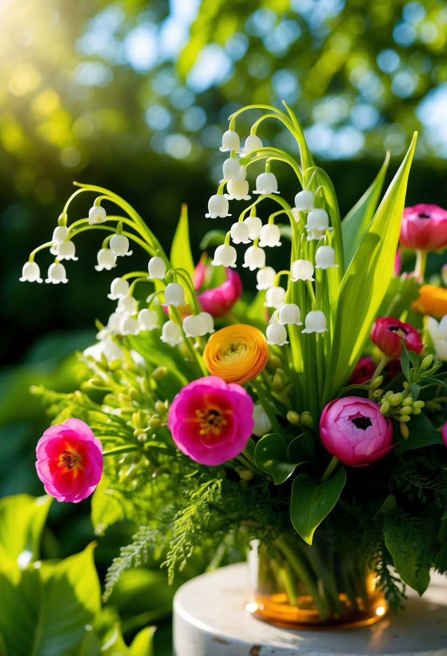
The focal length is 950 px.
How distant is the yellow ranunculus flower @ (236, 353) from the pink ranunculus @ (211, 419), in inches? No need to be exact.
2 inches
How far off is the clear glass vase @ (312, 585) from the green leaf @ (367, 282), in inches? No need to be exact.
9 inches
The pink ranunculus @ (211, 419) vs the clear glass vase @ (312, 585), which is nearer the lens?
The pink ranunculus
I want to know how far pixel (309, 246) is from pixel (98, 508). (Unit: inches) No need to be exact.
11 inches
